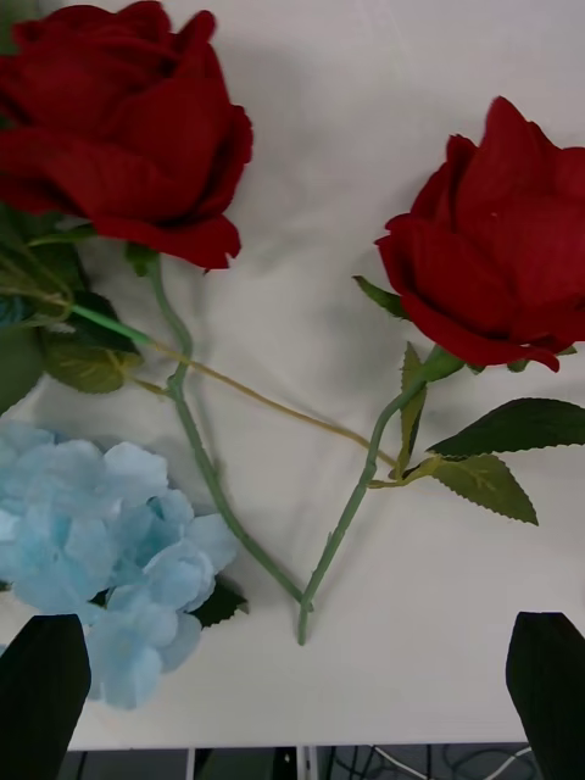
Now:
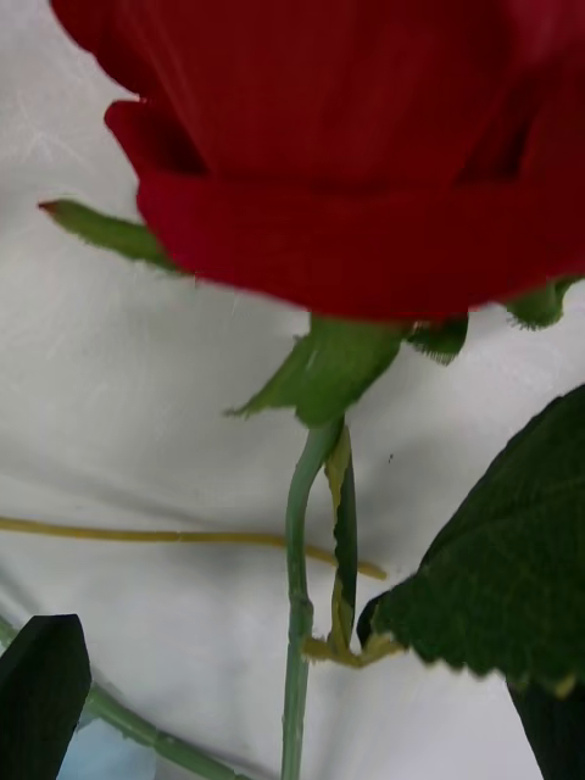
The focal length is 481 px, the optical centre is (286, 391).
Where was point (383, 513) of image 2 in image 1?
[418, 441]
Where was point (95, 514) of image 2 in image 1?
[271, 398]
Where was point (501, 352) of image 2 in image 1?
[502, 378]
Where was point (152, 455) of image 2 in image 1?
[315, 377]
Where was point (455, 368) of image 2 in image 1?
[478, 378]
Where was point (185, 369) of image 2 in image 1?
[350, 341]
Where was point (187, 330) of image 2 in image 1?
[358, 323]
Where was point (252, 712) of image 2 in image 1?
[303, 536]
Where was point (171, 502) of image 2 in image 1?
[313, 403]
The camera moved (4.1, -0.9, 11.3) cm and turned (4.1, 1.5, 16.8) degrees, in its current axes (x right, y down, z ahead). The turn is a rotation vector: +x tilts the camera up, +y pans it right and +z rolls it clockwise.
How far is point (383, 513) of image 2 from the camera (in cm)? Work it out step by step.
In image 1: (418, 441)
Lens distortion: small
With the camera's turn undone = (418, 441) rotated by (-4.1, -1.5, -16.8) degrees = (419, 436)
Shift in y = 436 - 513 = -77 px
Pixels from centre = 436 - 391 = 45 px
Depth = (focal length * move down - pixels from centre * move ahead) / shift = (481 * (-0.9) - 45 * 11.3) / (-77) = (-432.9 - 508.5) / (-77) = -941.4 / (-77) = 12.2 cm
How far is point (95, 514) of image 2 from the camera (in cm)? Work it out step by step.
In image 1: (271, 398)
Lens distortion: small
With the camera's turn undone = (271, 398) rotated by (-4.1, -1.5, -16.8) degrees = (266, 438)
Shift in x = 266 - 95 = 171 px
Pixels from centre = 266 - 286 = -20 px
Depth = (focal length * move right - pixels from centre * move ahead) / shift = (481 * 4.1 - (-20) * 11.3) / 171 = (1972.1 - (-226)) / 171 = 2198.1 / 171 = 12.9 cm
